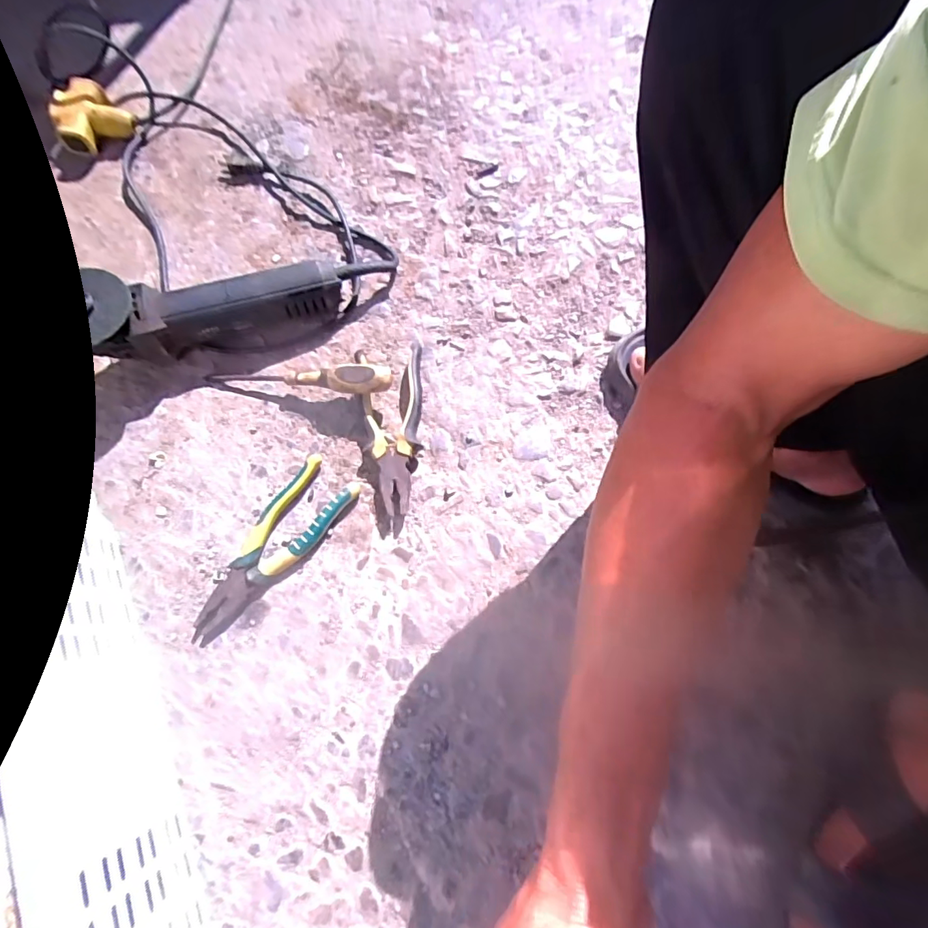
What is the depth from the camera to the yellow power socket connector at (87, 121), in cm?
66.3
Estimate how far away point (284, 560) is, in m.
0.493
